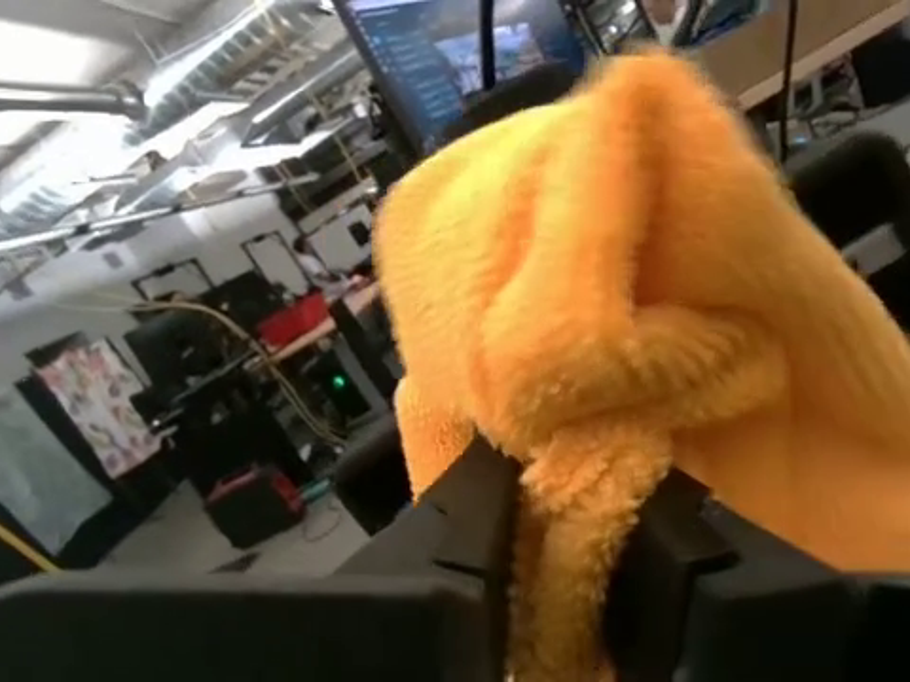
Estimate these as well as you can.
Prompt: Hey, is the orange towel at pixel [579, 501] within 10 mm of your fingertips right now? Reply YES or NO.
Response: NO

